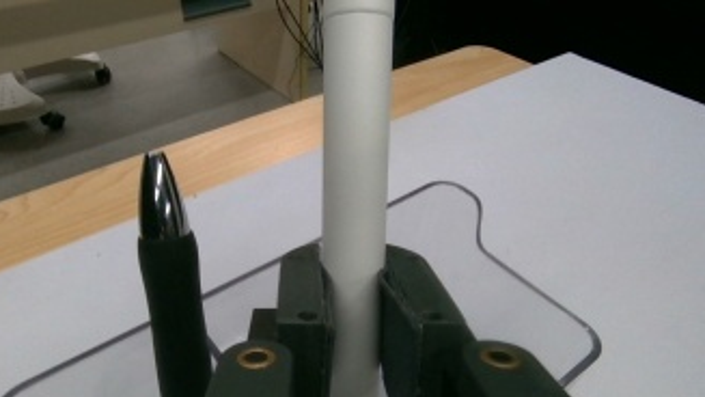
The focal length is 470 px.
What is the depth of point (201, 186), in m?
0.339
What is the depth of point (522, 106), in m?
0.381
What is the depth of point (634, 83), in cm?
40.9
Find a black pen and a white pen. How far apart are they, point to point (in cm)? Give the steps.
Black pen: pixel (171, 313), depth ≈ 9.3 cm
White pen: pixel (356, 162), depth ≈ 8.6 cm
Gap across the image ≈ 4.6 cm
Depth gap = 9.3 − 8.6 = 0.7 cm
Total distance = √(gap across the image² + depth gap²) = √(4.6² + 0.7²) = 4.7 cm
